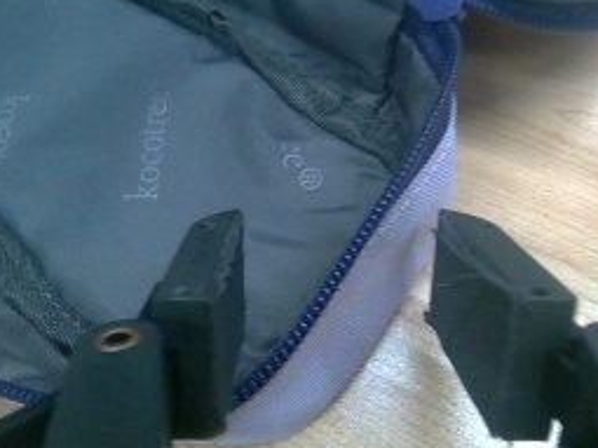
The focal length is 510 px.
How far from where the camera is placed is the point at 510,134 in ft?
0.486

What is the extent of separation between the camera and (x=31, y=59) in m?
0.170

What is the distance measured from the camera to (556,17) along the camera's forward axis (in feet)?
0.426

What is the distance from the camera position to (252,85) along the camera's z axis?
158mm

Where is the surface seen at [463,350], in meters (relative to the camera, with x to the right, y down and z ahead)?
(0.028, 0.022, 0.087)

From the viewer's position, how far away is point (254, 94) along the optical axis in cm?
15.6

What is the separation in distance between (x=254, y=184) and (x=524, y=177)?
0.245ft

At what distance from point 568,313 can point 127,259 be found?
0.317 ft

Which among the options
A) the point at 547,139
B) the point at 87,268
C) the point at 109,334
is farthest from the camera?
the point at 547,139

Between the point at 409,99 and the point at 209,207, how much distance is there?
57 mm

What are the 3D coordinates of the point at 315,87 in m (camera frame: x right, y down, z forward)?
(0.005, -0.040, 0.150)

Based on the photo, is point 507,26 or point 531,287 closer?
point 531,287

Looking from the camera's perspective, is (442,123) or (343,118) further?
(343,118)

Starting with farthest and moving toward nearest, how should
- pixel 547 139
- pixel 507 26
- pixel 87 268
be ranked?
1. pixel 507 26
2. pixel 547 139
3. pixel 87 268

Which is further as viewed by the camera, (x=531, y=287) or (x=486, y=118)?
(x=486, y=118)

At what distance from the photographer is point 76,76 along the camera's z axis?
167 mm

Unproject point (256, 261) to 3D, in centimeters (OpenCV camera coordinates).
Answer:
(-1.0, 0.9, 12.5)

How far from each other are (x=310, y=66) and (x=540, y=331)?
4.25 inches

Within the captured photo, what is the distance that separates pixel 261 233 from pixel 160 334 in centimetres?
5.9

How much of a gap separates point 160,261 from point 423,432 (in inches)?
2.87

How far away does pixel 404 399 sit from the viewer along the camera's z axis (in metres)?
0.117

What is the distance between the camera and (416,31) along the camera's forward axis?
0.420 ft

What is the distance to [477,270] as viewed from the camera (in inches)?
3.16
